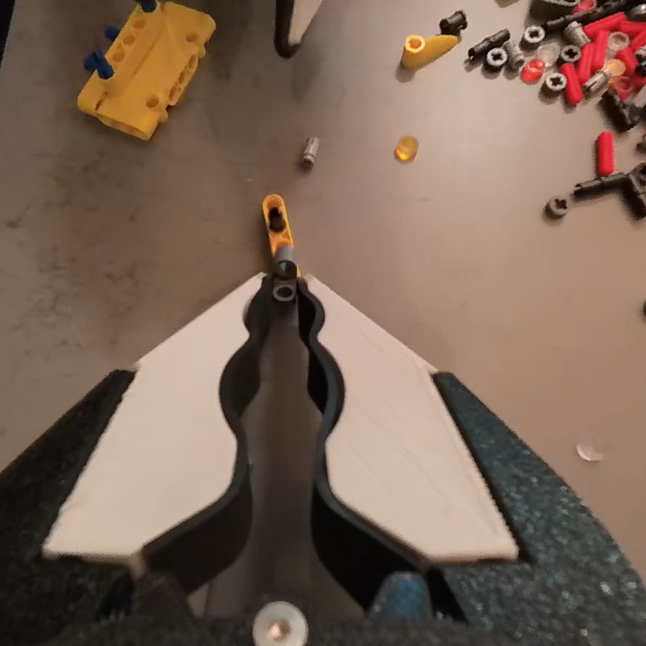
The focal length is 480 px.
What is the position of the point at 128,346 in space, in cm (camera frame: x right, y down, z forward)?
(-6.9, 0.8, 16.3)

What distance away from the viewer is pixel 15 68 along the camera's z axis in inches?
7.49

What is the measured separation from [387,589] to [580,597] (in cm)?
2.4

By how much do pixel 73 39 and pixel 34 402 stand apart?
0.150 meters

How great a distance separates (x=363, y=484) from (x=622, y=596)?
0.034 m

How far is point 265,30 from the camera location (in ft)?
0.639

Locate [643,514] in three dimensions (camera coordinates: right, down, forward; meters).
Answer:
(0.096, 0.058, 0.151)

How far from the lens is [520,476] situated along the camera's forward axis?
0.077 m

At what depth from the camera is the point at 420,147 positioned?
182 mm

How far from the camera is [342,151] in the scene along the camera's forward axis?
7.15 inches

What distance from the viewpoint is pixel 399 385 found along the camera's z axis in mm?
93

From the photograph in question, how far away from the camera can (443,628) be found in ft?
0.174

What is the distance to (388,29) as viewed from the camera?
195mm

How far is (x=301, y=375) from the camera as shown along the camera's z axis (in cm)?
16.1

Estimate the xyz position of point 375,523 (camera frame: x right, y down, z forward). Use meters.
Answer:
(0.007, 0.028, 0.068)
